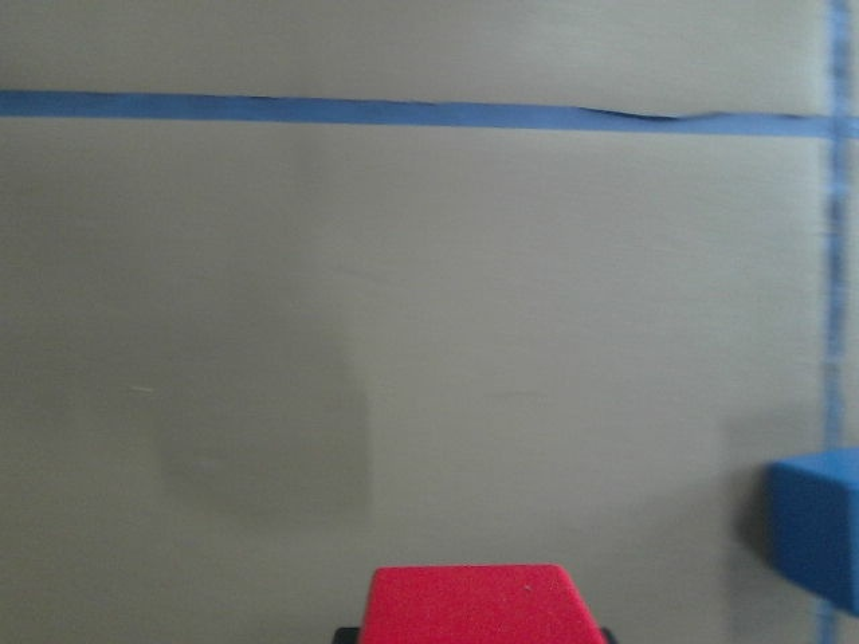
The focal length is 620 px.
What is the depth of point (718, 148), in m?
0.270
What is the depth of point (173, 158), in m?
0.242
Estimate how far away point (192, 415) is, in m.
0.242
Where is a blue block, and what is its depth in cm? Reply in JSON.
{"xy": [812, 486], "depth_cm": 24.4}
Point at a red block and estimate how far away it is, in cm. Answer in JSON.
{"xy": [436, 604], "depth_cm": 15.0}
